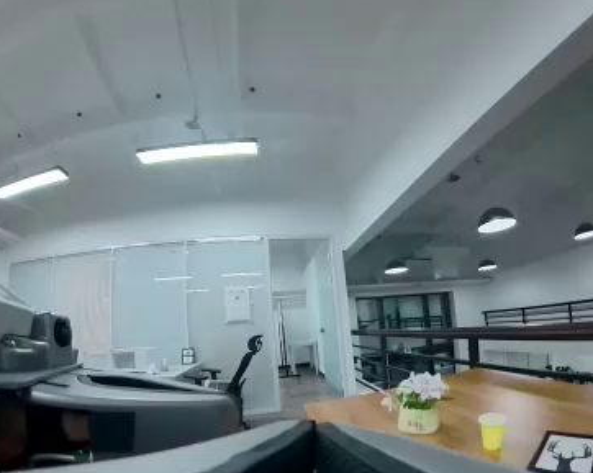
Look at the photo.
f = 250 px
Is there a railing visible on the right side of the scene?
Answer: Yes, there is.
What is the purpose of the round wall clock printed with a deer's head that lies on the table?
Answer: The item bearing the deer's head is not a round clock but a flat, dark-edged rectangular item.
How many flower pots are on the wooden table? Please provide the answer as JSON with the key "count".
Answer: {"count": 1}
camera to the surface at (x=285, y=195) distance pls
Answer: In this image, the depth of the surface at (x=285, y=195) is roughly 3.83 metres.
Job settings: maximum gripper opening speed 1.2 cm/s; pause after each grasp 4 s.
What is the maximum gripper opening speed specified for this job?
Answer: The maximum gripper opening speed is 1.2 cm/s.
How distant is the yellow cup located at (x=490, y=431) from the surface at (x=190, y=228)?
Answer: distance from the surface at (x=190, y=228) to the yellow cup located at (x=490, y=431) is roughly 3.72 metres
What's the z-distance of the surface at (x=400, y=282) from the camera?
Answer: The picture puts the surface at (x=400, y=282) at a depth of 5.72 metres.
